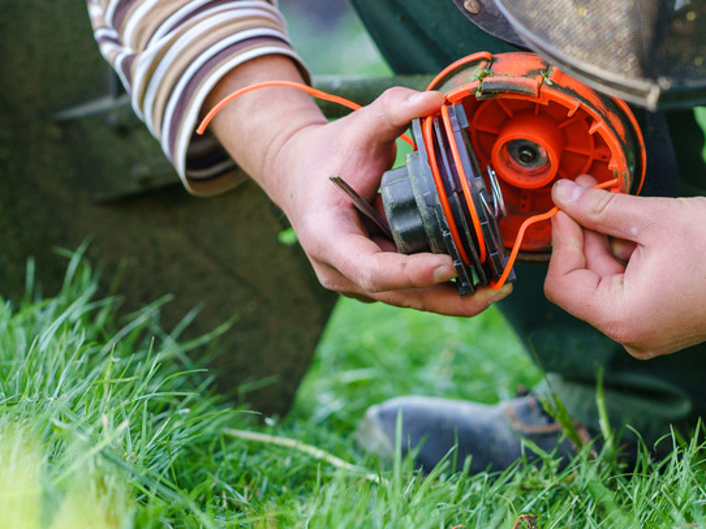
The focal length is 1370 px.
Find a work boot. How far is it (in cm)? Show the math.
Pixel: (463, 431)
Edge pixels: (358, 429), (582, 434)
Size in the image = √((582 - 358)² + (434 - 429)²) = 224 px
True size ≈ 16.0 cm
Distance = focal length × true size / size in the image = 1370 × 16.0 / 224 = 97.9 cm
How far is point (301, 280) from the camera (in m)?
1.064
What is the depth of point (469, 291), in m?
0.737
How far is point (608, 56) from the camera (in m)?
0.678
